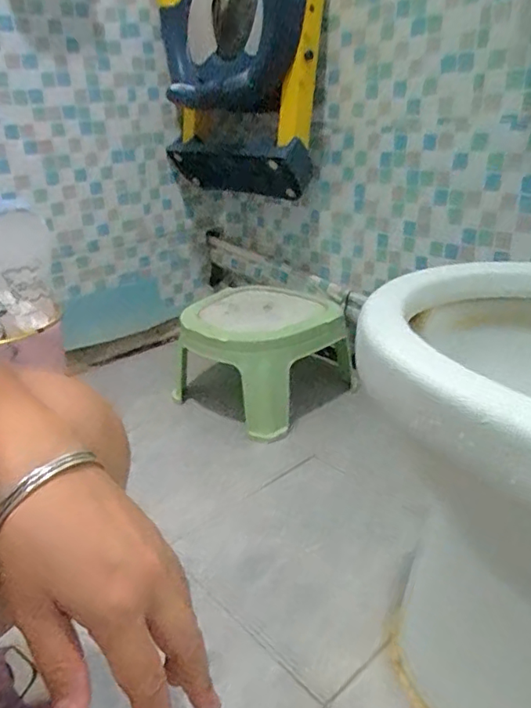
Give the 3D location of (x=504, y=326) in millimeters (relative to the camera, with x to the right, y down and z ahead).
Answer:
(250, -29, 563)

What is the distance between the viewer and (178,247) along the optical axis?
1391 millimetres

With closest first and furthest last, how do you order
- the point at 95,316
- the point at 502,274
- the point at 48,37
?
the point at 502,274 → the point at 48,37 → the point at 95,316

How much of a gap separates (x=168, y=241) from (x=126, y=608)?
120.2cm

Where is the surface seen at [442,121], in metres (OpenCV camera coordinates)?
(0.283, -0.374, 0.865)

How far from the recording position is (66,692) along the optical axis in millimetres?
240

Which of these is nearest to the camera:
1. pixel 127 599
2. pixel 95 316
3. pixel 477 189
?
pixel 127 599

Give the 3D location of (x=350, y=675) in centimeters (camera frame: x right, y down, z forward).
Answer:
(9.0, 34.1, 57.1)

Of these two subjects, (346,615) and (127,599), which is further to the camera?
(346,615)

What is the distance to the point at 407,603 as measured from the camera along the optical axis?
24.77 inches

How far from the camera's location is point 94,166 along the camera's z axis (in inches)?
46.27

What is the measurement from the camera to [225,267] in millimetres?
1410

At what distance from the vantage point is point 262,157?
1.162 metres

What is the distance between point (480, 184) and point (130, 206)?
76.4cm

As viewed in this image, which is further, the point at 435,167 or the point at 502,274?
the point at 435,167

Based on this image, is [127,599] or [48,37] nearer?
[127,599]

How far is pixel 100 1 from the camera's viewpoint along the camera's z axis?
3.754ft

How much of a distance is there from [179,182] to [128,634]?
122.3cm

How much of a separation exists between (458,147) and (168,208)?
2.304 feet

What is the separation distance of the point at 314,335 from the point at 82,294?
57.8cm

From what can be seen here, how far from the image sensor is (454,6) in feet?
2.878

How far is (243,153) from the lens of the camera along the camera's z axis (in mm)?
1196

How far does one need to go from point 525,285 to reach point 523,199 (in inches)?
15.84
